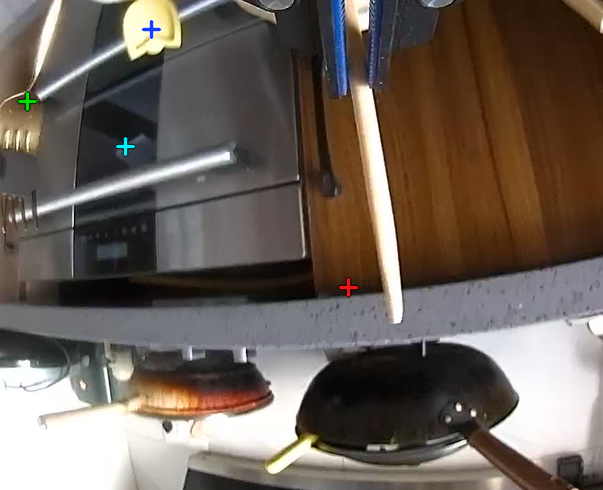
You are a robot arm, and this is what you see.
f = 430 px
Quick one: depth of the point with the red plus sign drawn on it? 15.5 inches or so.
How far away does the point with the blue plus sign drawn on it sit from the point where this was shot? Around 6.0 inches.
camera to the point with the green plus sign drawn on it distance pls 6.0 inches, roughly.
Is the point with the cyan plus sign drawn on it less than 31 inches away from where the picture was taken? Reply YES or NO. YES
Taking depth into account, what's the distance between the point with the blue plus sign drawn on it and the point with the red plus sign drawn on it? I get 11.5 inches.
